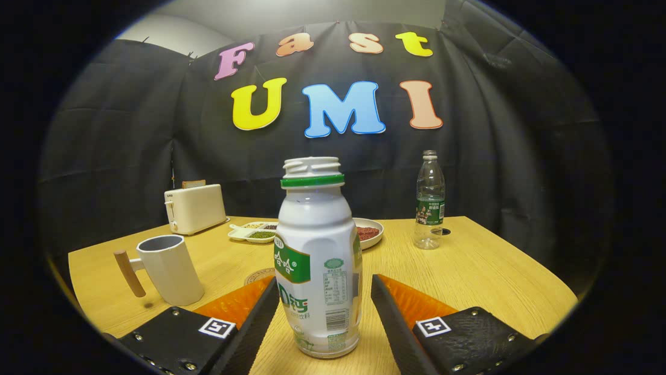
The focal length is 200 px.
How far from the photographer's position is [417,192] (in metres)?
0.399

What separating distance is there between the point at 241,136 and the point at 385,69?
0.855 metres

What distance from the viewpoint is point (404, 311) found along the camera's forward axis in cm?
8.3

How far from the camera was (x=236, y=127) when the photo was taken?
944 millimetres

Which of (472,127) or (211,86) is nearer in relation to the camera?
(472,127)

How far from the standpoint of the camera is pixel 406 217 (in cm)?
84.2

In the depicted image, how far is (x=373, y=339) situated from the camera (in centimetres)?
13.8

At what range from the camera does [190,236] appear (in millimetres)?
536

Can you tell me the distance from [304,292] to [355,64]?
3.645 feet

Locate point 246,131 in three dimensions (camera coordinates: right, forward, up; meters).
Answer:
(-0.451, 0.935, 0.344)

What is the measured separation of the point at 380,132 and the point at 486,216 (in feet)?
2.111

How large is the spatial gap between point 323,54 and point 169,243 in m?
1.171

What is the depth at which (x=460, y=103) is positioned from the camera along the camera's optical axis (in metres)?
0.750

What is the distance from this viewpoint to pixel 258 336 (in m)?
0.073

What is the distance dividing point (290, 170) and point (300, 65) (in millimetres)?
1094

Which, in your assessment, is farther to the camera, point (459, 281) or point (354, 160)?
point (354, 160)

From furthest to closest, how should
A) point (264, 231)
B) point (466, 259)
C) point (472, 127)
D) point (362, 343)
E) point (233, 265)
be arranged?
point (472, 127) > point (264, 231) > point (233, 265) > point (466, 259) > point (362, 343)

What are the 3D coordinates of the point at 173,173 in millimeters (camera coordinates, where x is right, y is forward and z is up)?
(-1075, 1017, 136)

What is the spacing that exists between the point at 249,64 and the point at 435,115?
1118mm

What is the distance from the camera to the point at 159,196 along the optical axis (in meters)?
0.887

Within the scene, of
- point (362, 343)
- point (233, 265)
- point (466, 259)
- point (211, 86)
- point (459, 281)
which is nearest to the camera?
point (362, 343)

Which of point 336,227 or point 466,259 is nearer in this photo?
point 336,227

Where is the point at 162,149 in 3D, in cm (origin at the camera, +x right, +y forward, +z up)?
(-112.7, 93.3, 32.1)
